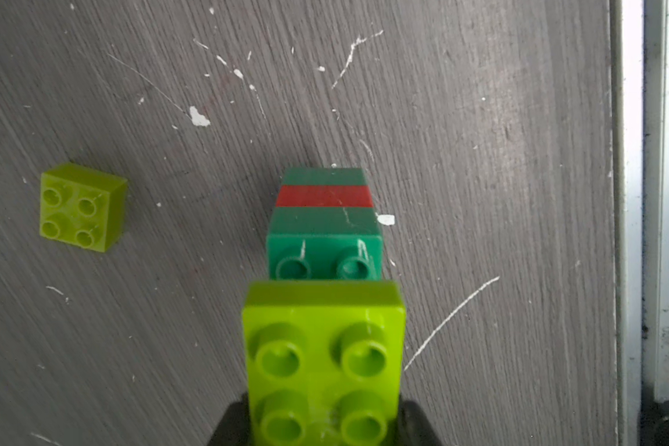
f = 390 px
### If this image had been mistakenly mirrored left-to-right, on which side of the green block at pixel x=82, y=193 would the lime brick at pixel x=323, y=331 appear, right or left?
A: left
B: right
A

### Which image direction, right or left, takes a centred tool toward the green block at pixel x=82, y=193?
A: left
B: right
A

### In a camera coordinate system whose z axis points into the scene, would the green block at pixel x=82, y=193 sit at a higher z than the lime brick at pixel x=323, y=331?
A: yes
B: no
A

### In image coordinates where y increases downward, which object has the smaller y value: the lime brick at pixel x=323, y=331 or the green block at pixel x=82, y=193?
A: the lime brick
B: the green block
B

